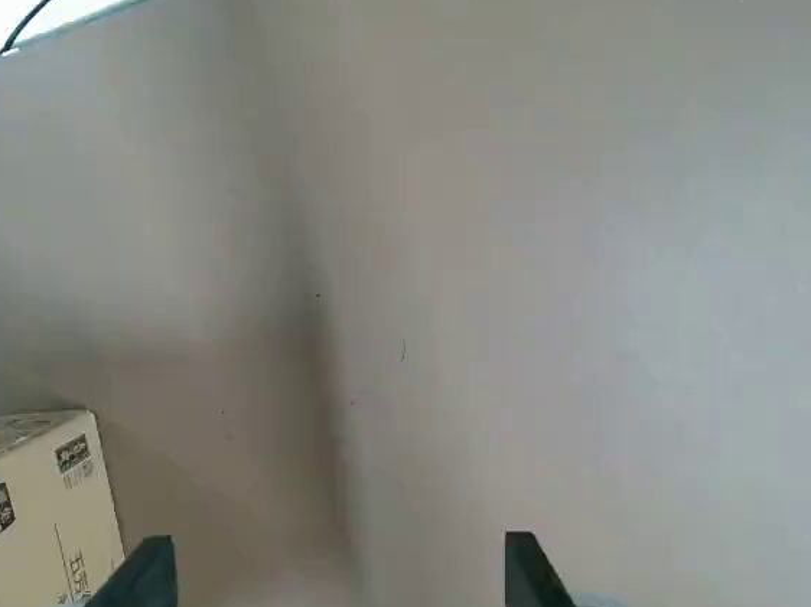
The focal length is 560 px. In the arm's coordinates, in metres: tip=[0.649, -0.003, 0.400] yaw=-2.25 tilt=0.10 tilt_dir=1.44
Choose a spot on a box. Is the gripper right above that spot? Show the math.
Box: pixel (16, 534)
Spot straight below the gripper: (401, 331)
Offset right in the image ≈ -0.316 m
Offset up in the image ≈ -0.152 m
Image right, in the arm's axes = (cos(yaw), sin(yaw)) = (cos(-2.25), sin(-2.25)) = (-0.628, -0.778)
Image up, in the arm's axes = (-sin(yaw), cos(yaw)) = (0.778, -0.628)
Move = offset right * image right + offset up * image up = -0.316 * (-0.628, -0.778) + (-0.152) * (0.778, -0.628) = (0.080, 0.341) m
New position = tip + move = (0.649, -0.003) + (0.080, 0.341) = (0.729, 0.338) m
Length of the move = sqrt(0.080^2 + 0.341^2) = 0.350 m
Lined up (within 0.02 m)? 0.350 >= 0.02, so no
